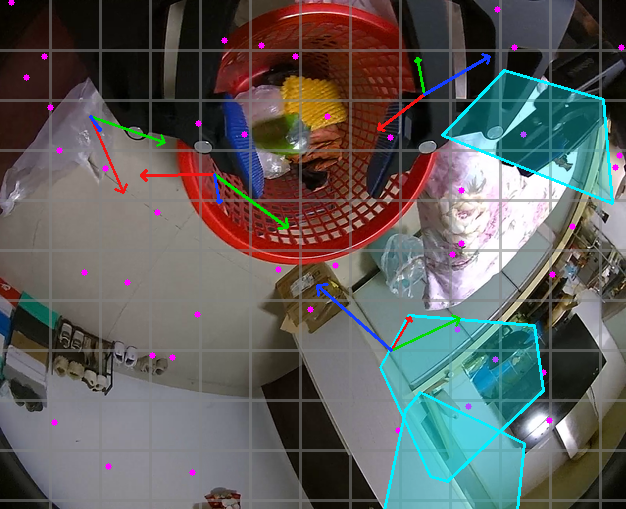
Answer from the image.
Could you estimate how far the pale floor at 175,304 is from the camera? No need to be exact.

~103 cm.

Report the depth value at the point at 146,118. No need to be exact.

~6 cm.

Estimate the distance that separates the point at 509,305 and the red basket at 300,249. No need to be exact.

~123 cm.

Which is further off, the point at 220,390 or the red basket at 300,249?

The point at 220,390.

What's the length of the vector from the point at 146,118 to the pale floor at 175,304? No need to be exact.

~120 cm.

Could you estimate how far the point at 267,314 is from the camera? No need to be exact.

~134 cm.

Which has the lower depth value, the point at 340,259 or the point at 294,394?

The point at 340,259.

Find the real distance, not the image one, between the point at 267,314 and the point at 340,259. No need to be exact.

~53 cm.

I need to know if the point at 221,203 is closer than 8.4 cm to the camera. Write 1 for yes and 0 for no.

0

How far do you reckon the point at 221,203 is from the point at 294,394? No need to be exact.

~221 cm.

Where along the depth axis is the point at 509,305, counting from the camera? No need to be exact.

~89 cm.

